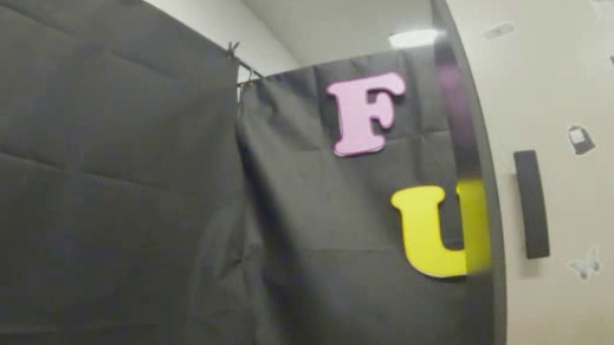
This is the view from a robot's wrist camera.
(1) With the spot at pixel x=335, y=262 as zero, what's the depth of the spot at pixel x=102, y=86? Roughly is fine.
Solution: Approximately -0.30m.
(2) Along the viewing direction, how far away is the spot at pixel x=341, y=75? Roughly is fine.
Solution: Approximately 1.51m.
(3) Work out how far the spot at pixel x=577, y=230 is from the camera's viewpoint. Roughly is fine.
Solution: Approximately 0.42m.
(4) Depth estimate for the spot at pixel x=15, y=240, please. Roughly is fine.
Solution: Approximately 0.57m.
